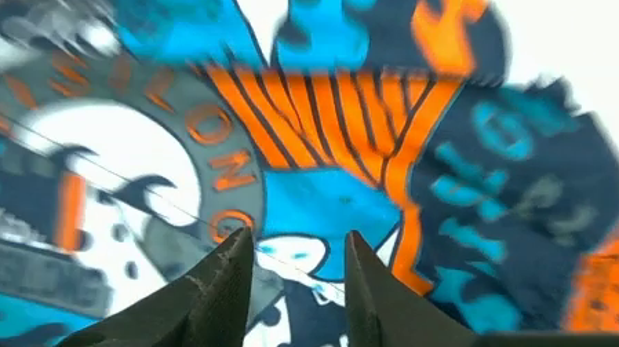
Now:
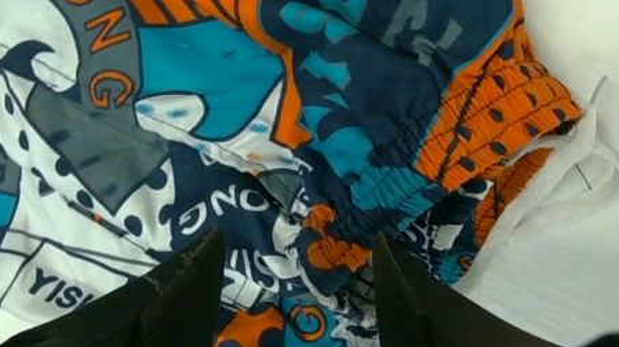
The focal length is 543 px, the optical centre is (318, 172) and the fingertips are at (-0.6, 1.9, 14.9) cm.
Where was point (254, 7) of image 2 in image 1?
[403, 175]
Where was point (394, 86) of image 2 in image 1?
[540, 262]
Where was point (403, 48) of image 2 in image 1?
[539, 226]
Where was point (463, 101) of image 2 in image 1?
[597, 278]
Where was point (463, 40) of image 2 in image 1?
[596, 224]
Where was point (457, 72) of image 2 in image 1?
[590, 252]
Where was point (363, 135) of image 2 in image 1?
[508, 303]
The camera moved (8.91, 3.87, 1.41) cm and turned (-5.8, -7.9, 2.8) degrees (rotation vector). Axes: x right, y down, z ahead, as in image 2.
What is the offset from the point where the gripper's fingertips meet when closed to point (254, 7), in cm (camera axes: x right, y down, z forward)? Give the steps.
In image 1: (403, 175)
Lens distortion: small
Without the rotation = (403, 175) rotated by (5.8, 7.9, -2.8) degrees = (481, 113)
Disparity in x = 481 - 254 = 227 px
Pixels from centre = 481 - 318 = 163 px
Depth = (focal length · move right - pixels from centre · move ahead) / disparity = (543 · 8.91 - 163 · 1.41) / 227 = (4838.13 - 229.83) / 227 = 4608.3 / 227 = 20.3 cm
Right of the camera = (x - centre x) · depth / focal length = (254 - 318) · 20.3 / 543 = -2.4 cm
Down from the camera = (y - centre y) · depth / focal length = (7 - 172) · 20.3 / 543 = -6.2 cm
From the fingertips = (right, down, depth) - fingertips = (-2.4, -6.2, 20.3) - (-0.6, 1.9, 14.9) = (-1.8, -8.1, 5.4) cm
If I closed now, would that point be between the fingertips? no
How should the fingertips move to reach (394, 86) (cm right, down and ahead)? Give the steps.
In image 1: (540, 262)
Lens distortion: small
Without the rotation = (540, 262) rotated by (5.8, 7.9, -2.8) degrees = (633, 197)
Disparity in x = 633 - 394 = 239 px
Pixels from centre = 633 - 318 = 315 px
Depth = (focal length · move right - pixels from centre · move ahead) / disparity = (543 · 8.91 - 315 · 1.41) / 239 = (4838.13 - 444.15) / 239 = 4393.98 / 239 = 18.4 cm
Right of the camera = (x - centre x) · depth / focal length = (394 - 318) · 18.4 / 543 = 2.6 cm
Down from the camera = (y - centre y) · depth / focal length = (86 - 172) · 18.4 / 543 = -2.9 cm
From the fingertips = (right, down, depth) - fingertips = (2.6, -2.9, 18.4) - (-0.6, 1.9, 14.9) = (3.2, -4.8, 3.5) cm
If I closed now, would that point be between the fingertips? no
